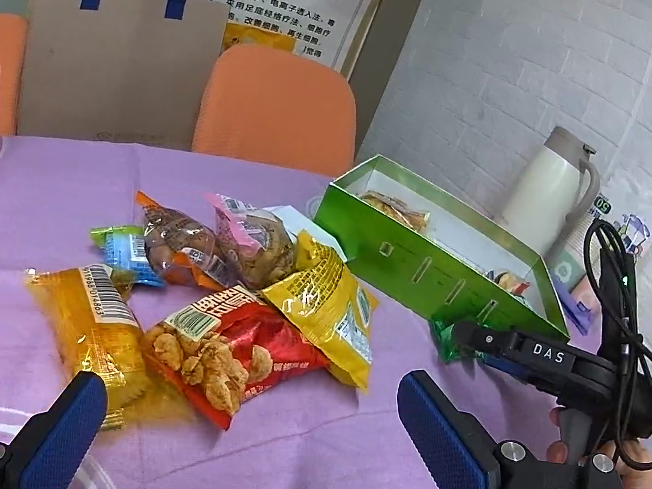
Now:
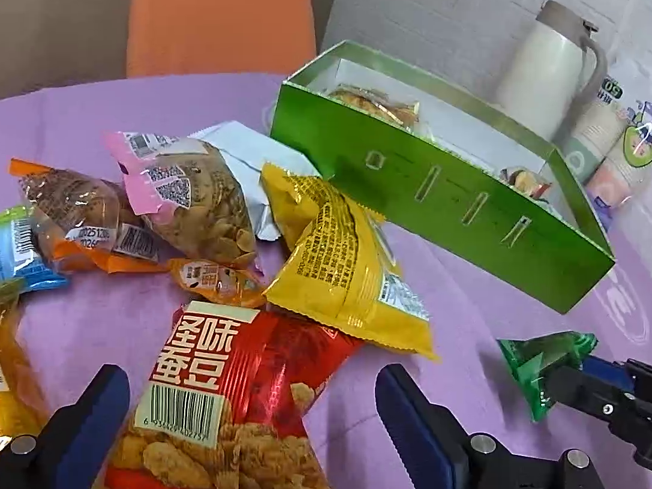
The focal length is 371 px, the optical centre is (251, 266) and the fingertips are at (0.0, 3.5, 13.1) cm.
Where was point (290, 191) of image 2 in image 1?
[310, 251]
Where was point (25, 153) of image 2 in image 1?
[139, 190]
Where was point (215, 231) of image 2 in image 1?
[273, 274]
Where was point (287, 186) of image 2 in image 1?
[310, 248]
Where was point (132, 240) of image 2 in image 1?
[216, 269]
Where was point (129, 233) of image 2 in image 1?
[216, 263]
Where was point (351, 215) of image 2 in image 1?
[341, 274]
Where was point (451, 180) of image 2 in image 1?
[440, 269]
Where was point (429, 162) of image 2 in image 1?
[425, 254]
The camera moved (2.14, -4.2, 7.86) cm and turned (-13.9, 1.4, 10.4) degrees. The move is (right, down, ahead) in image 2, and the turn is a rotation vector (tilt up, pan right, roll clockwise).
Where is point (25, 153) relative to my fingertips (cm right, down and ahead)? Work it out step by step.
Match in image 1: (139, 190)
Lens distortion: too large to triangulate
Depth by eye ≈ 23.1 cm
Right of the camera ≈ -17.0 cm
Down from the camera ≈ -8.4 cm
From the fingertips = (right, down, depth) - fingertips = (-17.0, -8.4, 23.1) - (0.0, 3.5, 13.1) = (-17.0, -11.9, 10.0) cm
Would closing now pinch that exact spot? no
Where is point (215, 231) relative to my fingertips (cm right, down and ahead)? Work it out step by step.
Match in image 1: (273, 274)
Lens distortion: small
Without the rotation = (273, 274) rotated by (13.9, -1.4, -10.4) degrees = (257, 180)
Parallax in y = 180 - 231 = -51 px
Pixels from centre = 180 - 266 = -86 px
Depth = (focal length · move down - pixels from centre · move ahead) / parallax = (371 · (-4.2) - (-86) · 7.86) / (-51) = (-1558.2 - (-675.96)) / (-51) = -882.24 / (-51) = 17.3 cm
Right of the camera = (x - centre x) · depth / focal length = (215 - 251) · 17.3 / 371 = -1.7 cm
Down from the camera = (y - centre y) · depth / focal length = (231 - 266) · 17.3 / 371 = -1.6 cm
From the fingertips = (right, down, depth) - fingertips = (-1.7, -1.6, 17.3) - (0.0, 3.5, 13.1) = (-1.7, -5.1, 4.2) cm
Would closing now pinch that exact spot? no
